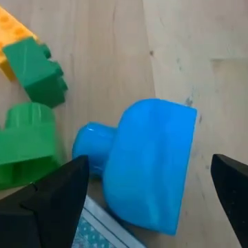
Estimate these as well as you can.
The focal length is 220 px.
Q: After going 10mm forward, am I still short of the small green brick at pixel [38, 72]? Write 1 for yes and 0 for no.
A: 1
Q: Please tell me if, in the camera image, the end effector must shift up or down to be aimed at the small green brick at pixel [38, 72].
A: up
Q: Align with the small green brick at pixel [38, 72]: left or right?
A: left
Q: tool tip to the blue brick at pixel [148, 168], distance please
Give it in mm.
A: 7
